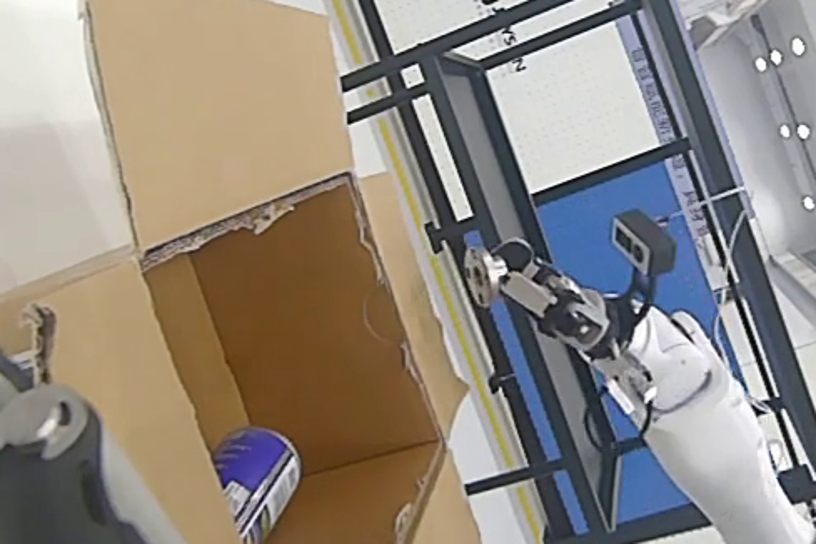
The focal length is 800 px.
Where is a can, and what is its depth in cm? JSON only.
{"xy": [256, 478], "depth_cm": 53.0}
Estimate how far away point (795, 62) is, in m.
6.297
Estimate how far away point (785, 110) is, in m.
6.323
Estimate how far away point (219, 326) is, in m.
0.652
